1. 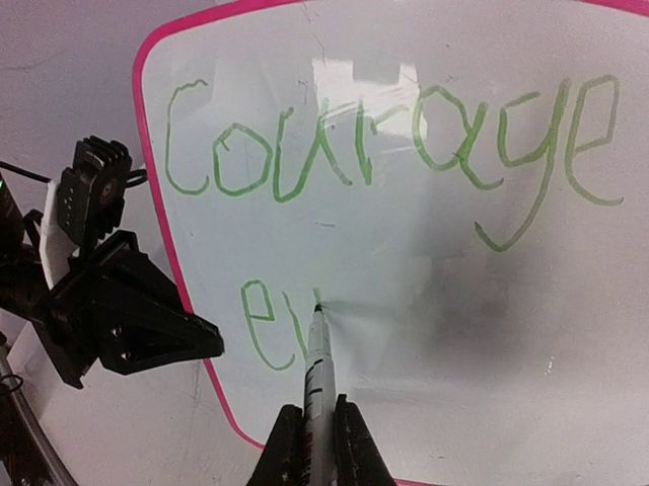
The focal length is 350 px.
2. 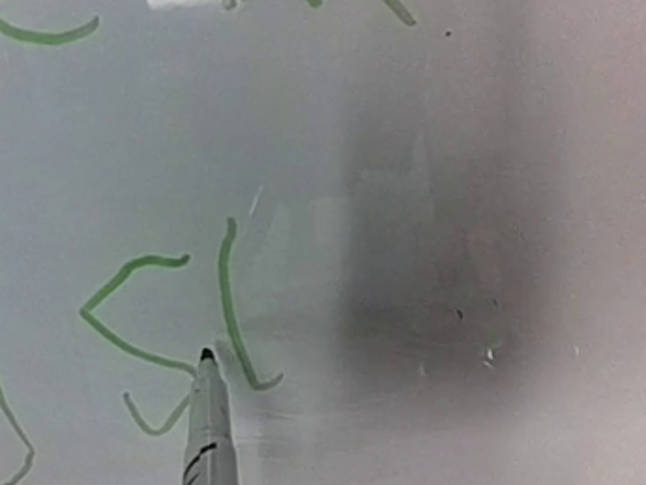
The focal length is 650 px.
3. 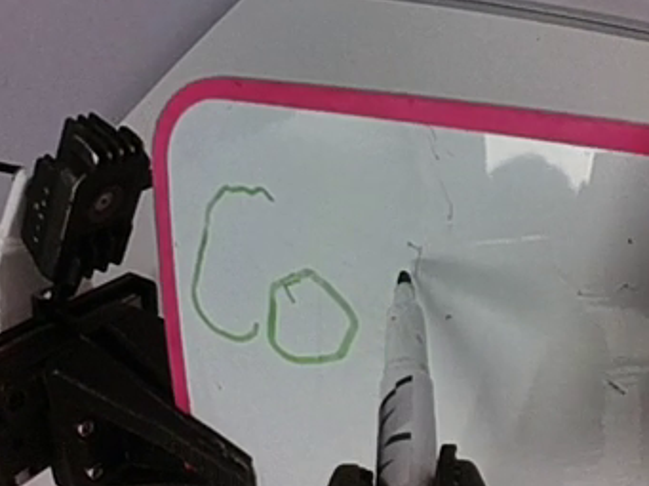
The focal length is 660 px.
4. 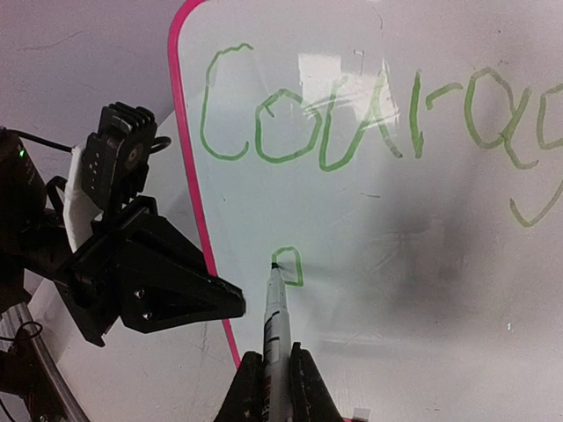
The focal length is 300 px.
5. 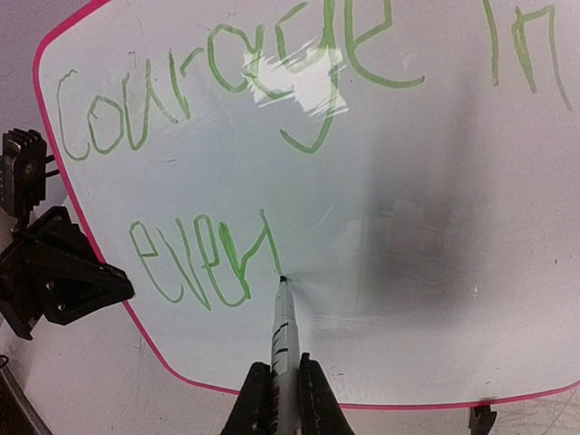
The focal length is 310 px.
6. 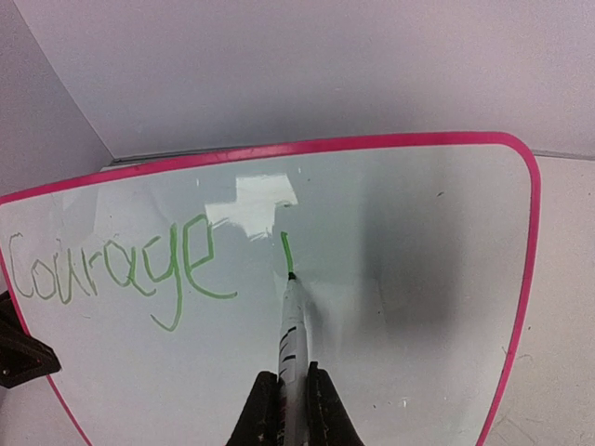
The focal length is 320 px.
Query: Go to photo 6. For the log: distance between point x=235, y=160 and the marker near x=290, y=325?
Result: about 7.6 centimeters
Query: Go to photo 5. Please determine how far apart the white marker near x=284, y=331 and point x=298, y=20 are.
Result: about 11.1 centimeters
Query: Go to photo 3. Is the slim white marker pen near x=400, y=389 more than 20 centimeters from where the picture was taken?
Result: nope
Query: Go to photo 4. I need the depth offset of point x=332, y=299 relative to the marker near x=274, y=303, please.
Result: about 2.7 centimeters
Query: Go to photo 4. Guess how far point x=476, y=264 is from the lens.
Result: about 10.6 centimeters
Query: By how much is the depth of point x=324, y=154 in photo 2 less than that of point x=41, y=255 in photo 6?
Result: 4.0 centimeters
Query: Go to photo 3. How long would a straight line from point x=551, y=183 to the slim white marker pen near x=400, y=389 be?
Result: about 5.5 centimeters
